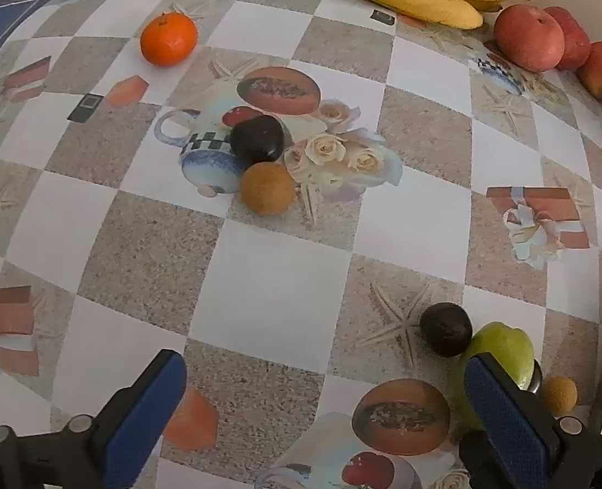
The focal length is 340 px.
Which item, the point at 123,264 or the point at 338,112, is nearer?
the point at 123,264

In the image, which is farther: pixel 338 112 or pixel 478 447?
pixel 338 112

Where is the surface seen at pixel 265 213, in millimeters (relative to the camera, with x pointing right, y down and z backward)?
(-17, -14, -159)

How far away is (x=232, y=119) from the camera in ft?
0.613

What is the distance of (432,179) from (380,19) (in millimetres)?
159

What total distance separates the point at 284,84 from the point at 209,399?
185 mm

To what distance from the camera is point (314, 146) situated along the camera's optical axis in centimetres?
18.5

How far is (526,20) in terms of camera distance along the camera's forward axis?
0.203m

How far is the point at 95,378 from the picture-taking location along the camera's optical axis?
5.25 inches

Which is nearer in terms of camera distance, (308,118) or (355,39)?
(308,118)

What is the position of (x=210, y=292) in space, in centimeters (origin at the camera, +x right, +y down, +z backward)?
(-4.3, 2.2, -15.4)

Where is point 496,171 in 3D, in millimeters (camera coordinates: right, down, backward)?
(130, -50, -194)

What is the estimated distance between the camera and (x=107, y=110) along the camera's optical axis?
0.182 metres

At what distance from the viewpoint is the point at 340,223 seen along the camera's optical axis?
172 millimetres

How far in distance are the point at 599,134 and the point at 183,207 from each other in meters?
0.393

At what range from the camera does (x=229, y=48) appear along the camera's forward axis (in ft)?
0.672

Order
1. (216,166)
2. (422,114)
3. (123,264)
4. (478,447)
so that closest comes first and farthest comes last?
(478,447) → (123,264) → (216,166) → (422,114)

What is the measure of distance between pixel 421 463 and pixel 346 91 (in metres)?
0.222

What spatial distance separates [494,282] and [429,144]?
0.093 meters

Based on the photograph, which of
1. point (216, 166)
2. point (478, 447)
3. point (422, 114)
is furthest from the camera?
point (422, 114)

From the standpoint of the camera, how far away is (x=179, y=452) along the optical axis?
12.7 centimetres

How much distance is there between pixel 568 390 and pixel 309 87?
24.4cm

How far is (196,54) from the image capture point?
20.1 cm
